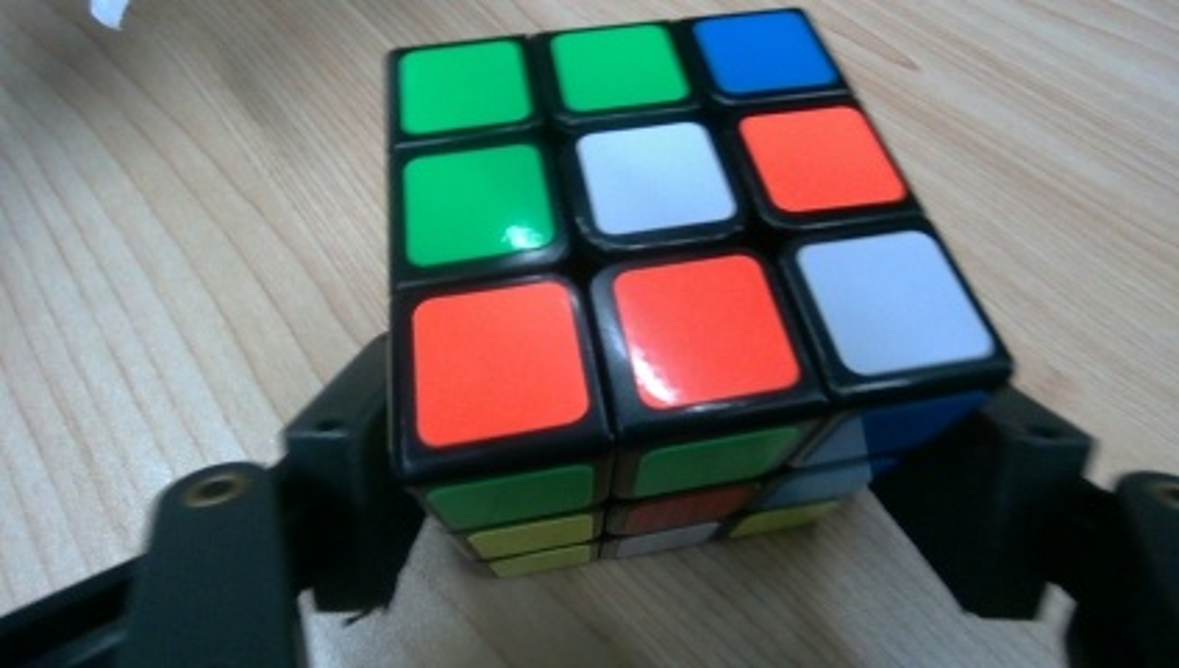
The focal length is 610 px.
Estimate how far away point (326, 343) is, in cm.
11.8
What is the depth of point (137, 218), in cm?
13.3
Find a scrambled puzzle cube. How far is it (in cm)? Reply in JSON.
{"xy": [693, 332], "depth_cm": 5.1}
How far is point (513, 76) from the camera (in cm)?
6.4
